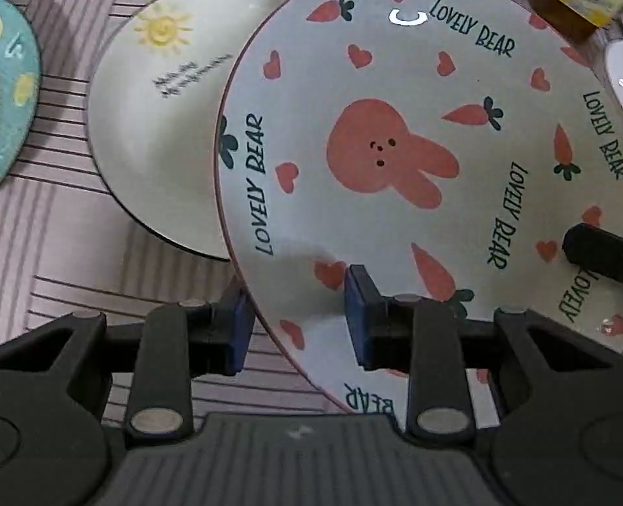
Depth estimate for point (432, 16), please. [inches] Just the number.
8.2
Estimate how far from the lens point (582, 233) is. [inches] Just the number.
7.8
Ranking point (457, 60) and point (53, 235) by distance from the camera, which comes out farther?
point (53, 235)
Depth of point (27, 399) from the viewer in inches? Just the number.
2.5
